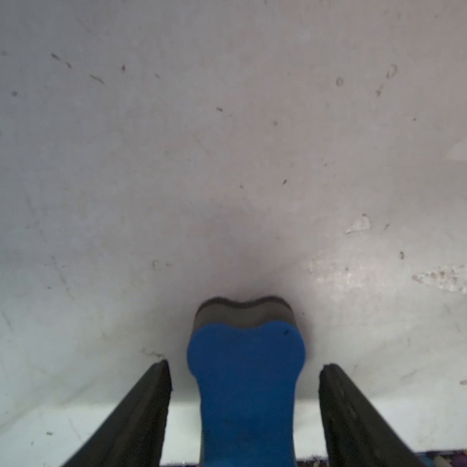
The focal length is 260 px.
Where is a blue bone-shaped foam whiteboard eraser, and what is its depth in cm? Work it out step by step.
Location: (246, 404)
Edge pixels: (197, 381), (297, 381)
Size in pixels = 297 - 197 = 100 px
Real size ≈ 3.2 cm
Distance from the camera = focal length · real size / size in pixels = 260 · 3.2 / 100 = 8.3 cm
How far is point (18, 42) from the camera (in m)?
0.080
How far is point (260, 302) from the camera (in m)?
0.098
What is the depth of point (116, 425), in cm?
6.5
